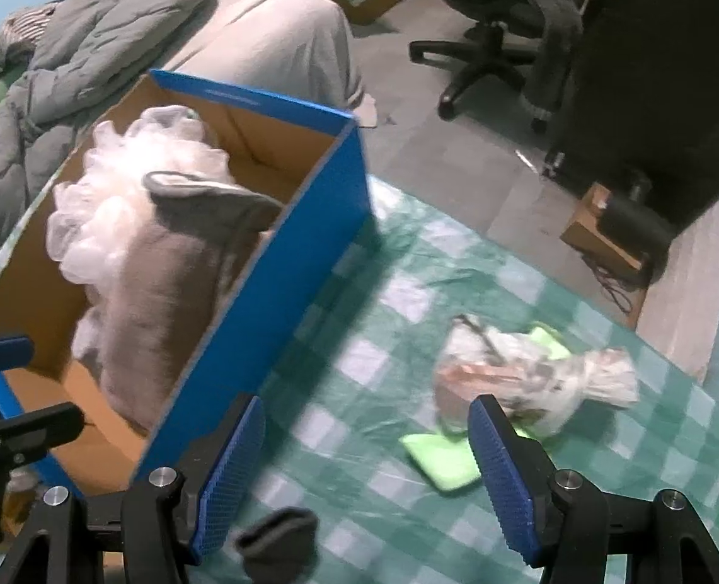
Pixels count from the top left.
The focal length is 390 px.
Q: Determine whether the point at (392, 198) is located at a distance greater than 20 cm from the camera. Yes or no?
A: Yes
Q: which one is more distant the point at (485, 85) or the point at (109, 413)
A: The point at (485, 85)
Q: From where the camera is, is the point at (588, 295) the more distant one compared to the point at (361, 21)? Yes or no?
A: No
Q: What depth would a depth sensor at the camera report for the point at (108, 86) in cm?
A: 74.9 cm
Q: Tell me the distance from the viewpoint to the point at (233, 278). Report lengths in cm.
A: 22.2 cm
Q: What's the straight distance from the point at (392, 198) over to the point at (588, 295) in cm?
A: 90.9 cm
